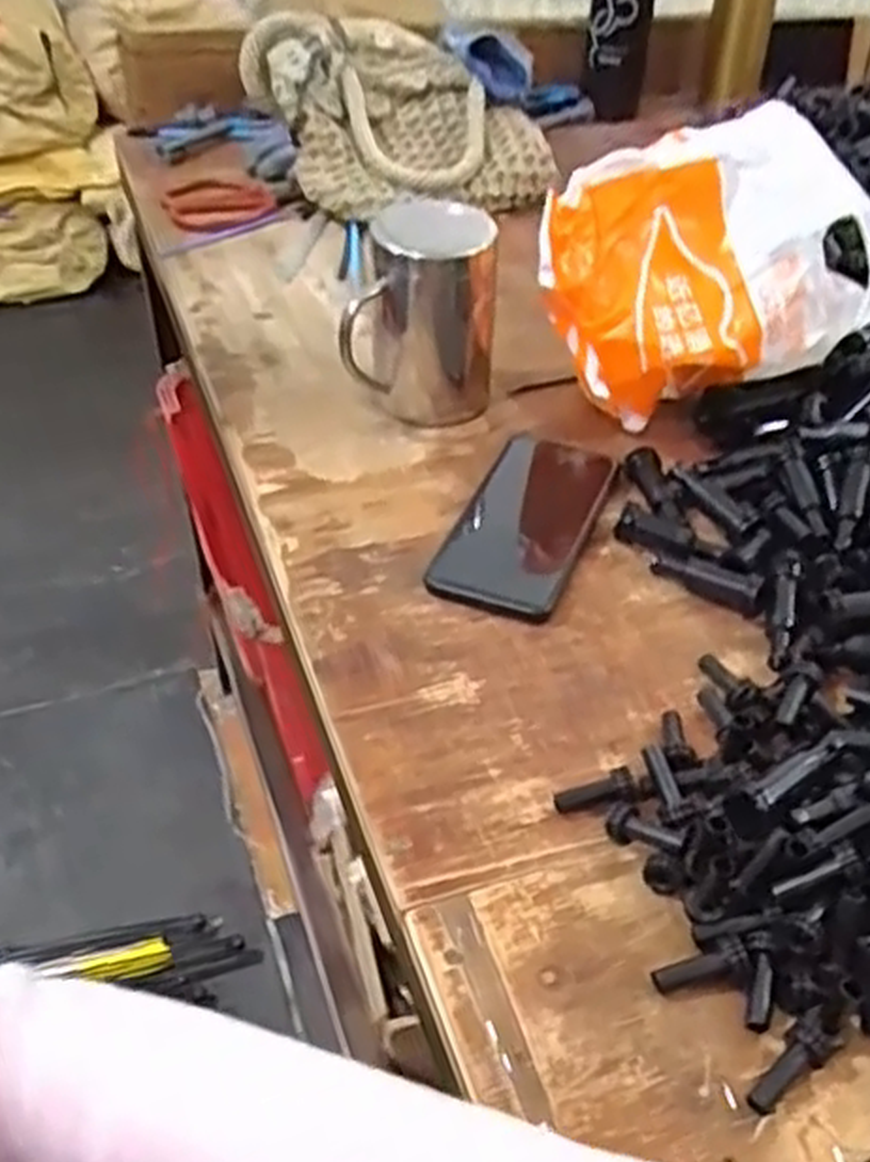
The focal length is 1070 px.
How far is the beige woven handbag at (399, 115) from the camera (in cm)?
95.3
